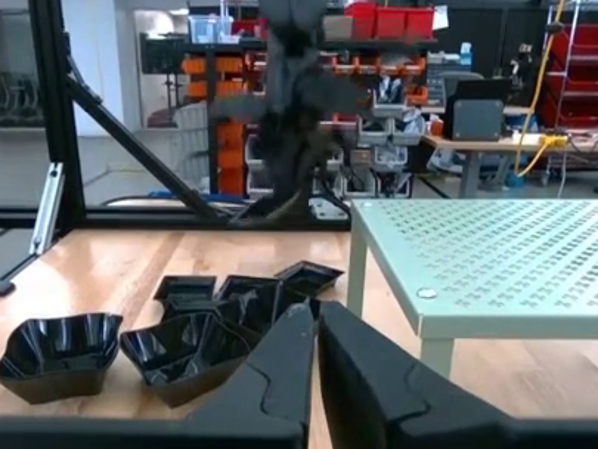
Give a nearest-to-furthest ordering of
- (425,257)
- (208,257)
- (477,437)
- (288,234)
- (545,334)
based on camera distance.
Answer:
(477,437) → (545,334) → (425,257) → (208,257) → (288,234)

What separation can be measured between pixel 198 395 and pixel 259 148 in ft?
0.877

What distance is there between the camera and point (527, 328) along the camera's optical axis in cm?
23.3

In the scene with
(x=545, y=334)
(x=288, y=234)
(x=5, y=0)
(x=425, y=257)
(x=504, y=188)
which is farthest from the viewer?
(x=5, y=0)

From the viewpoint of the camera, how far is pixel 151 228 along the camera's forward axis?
29.63 inches

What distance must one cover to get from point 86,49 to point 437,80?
2.677 m

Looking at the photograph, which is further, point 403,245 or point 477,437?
point 403,245

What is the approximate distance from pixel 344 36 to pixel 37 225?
2.011m

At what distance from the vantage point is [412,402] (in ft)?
0.205

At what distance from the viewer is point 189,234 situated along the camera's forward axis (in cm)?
73.5

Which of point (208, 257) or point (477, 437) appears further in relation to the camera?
point (208, 257)

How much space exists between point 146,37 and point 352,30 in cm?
194.4

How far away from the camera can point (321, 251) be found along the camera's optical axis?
68.1 centimetres

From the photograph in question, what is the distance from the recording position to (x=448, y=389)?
6.7 cm

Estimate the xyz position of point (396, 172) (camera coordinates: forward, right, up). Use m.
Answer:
(2.520, 0.493, 0.267)

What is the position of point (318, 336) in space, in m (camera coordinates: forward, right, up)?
(0.091, 0.003, -0.021)

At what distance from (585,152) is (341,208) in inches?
86.44

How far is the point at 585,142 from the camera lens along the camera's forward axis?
8.445 ft

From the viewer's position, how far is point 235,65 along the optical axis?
8.731ft

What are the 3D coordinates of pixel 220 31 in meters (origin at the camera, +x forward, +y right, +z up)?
(2.727, -0.449, 1.095)

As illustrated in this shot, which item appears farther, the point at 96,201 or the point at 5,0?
the point at 5,0

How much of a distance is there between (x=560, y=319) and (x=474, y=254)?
0.074m

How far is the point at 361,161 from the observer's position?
2521 mm
